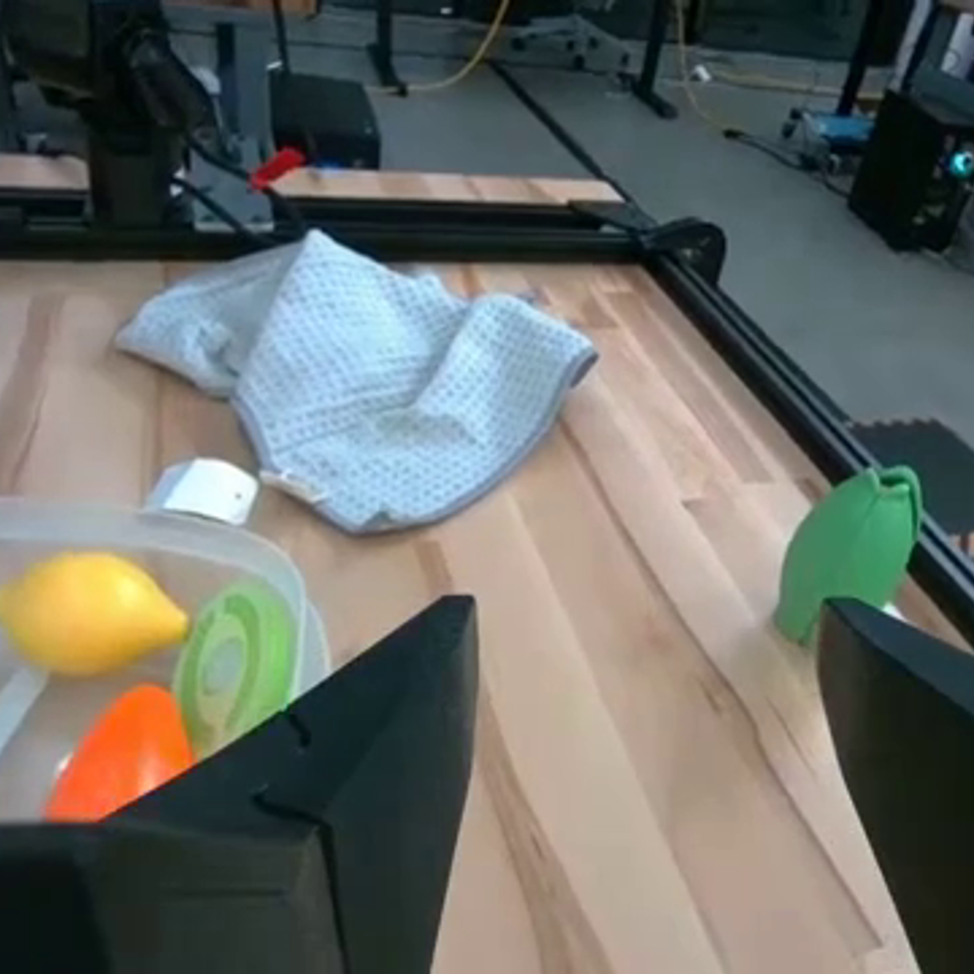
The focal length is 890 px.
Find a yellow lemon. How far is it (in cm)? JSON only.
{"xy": [85, 612], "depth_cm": 29.9}
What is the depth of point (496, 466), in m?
0.467
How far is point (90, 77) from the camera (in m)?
0.506
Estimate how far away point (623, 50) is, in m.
4.878
